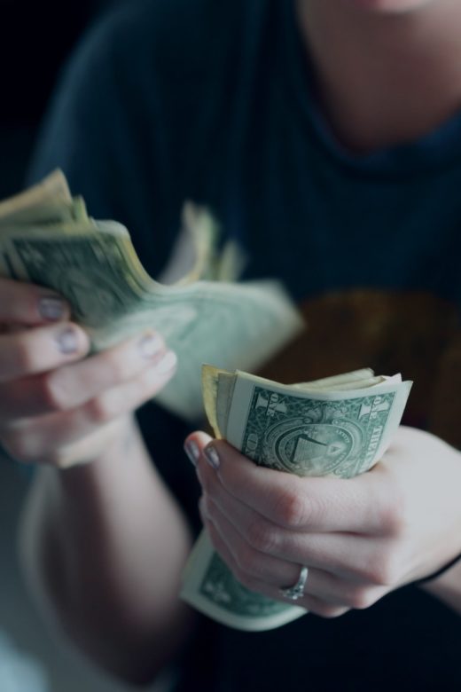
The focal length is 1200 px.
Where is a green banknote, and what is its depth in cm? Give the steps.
Position in the image: (293, 447)
Edges: (202, 610), (347, 373)
Span in the image = √((347 - 202)² + (610 - 373)²) = 278 px
Real span ≈ 11.5 cm
Distance from the camera = focal length · real span / span in the image = 1200 · 11.5 / 278 = 49.6 cm
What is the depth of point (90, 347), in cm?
60.2
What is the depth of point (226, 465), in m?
0.507
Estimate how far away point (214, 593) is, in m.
0.616
